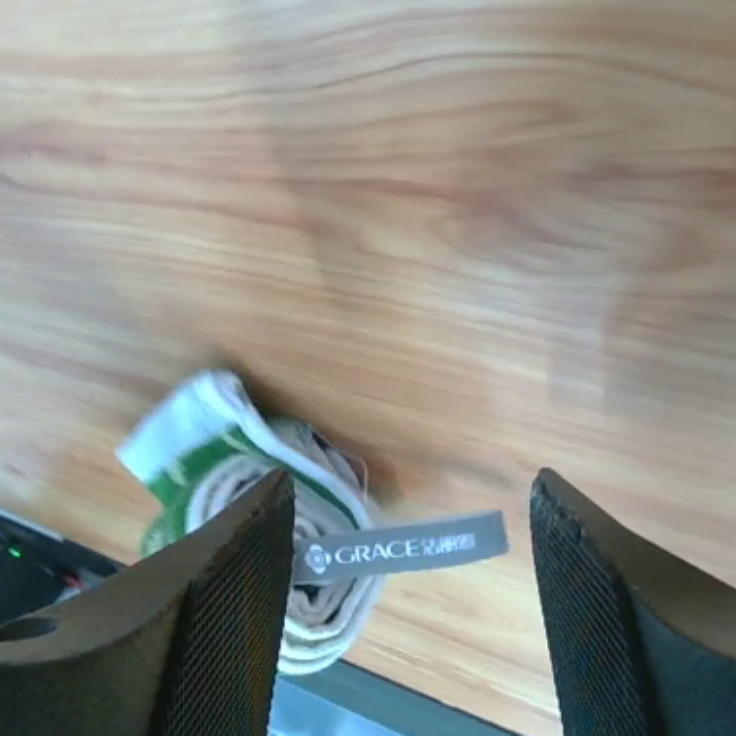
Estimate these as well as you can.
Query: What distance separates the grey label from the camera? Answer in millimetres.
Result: Roughly 181 millimetres.
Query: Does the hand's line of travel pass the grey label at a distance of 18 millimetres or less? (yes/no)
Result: No.
